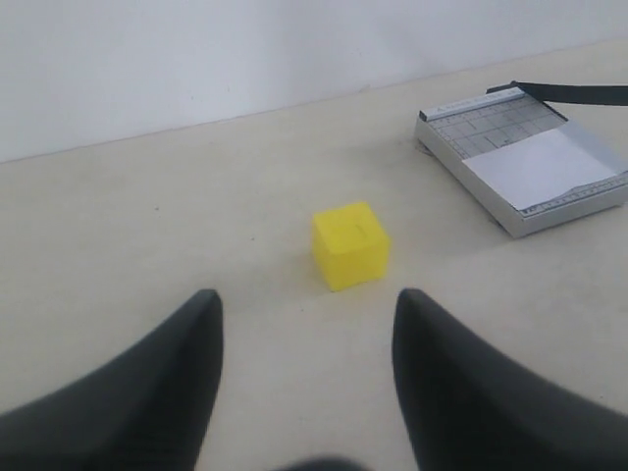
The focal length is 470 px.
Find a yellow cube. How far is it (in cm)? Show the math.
Position in the image: (349, 240)
Endpoints: (340, 208), (361, 282)
Apparent span = sqrt((361 - 340)**2 + (282 - 208)**2) = 77 px
Real span ~ 8.0 cm
Depth = focal length * real span / apparent span = 470 * 8.0 / 77 = 48.8 cm
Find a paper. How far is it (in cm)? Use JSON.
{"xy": [533, 171], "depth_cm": 57.4}
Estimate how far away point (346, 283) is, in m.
0.494
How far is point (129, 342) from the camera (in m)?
0.460
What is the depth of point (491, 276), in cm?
51.0
